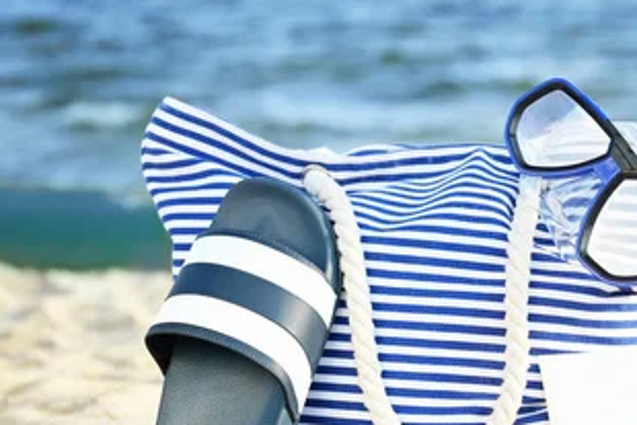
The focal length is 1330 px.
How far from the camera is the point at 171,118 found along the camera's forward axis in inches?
110

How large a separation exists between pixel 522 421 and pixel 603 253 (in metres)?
0.38

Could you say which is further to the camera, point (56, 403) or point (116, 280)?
point (116, 280)

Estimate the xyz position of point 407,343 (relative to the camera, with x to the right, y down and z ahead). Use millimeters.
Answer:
(170, 251, 2531)

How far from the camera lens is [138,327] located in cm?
474

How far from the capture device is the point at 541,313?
2.47 metres

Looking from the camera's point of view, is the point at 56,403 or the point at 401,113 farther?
the point at 401,113

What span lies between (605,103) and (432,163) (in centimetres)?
784

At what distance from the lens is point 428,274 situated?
2550mm

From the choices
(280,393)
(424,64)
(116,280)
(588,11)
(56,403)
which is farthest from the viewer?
(588,11)

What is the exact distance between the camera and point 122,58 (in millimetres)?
12482

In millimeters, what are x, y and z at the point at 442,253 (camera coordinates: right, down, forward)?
(239, 79, 2547)

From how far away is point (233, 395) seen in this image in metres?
2.40

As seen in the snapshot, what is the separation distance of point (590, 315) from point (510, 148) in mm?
344

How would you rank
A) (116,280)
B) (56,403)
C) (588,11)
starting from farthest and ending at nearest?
(588,11)
(116,280)
(56,403)

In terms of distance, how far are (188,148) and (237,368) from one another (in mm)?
578

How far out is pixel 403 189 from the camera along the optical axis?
2765mm

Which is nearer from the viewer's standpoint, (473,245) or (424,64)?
(473,245)

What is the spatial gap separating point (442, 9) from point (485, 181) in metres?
14.3

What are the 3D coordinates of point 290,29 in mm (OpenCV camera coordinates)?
(-297, -1985, 14550)

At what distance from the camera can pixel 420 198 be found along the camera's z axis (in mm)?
2716

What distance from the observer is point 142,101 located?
34.8ft

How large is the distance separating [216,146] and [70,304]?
2465mm
